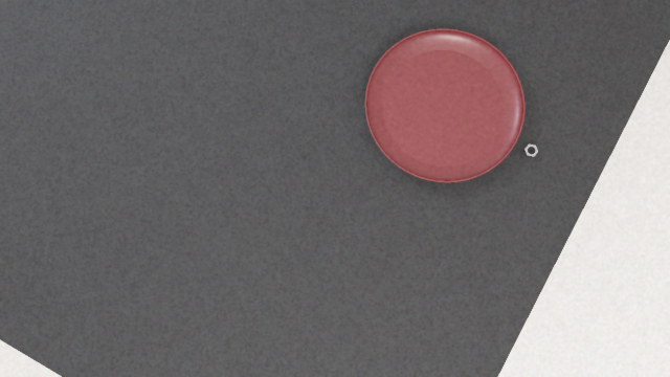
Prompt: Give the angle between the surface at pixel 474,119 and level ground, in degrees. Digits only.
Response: 0

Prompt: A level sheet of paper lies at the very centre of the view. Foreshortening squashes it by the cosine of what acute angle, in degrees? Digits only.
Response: 11

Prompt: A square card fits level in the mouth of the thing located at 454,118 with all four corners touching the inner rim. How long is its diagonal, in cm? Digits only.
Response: 21

